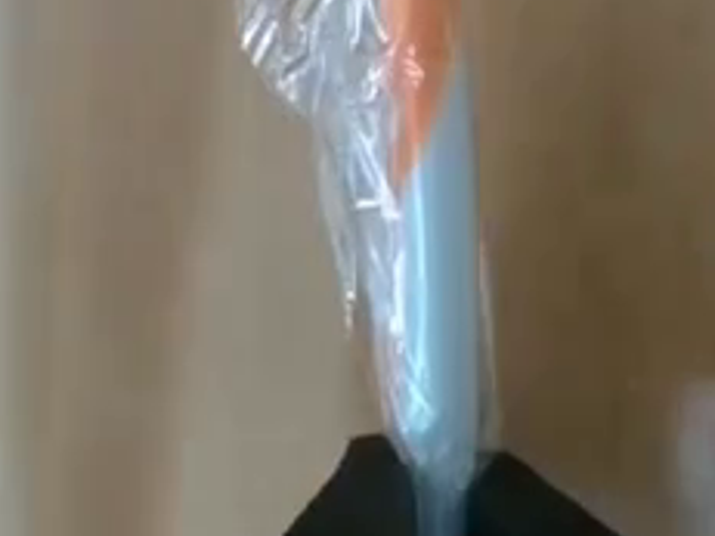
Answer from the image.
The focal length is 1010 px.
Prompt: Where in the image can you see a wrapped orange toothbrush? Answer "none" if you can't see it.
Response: (x=422, y=212)

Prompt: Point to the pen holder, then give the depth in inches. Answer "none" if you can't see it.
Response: none

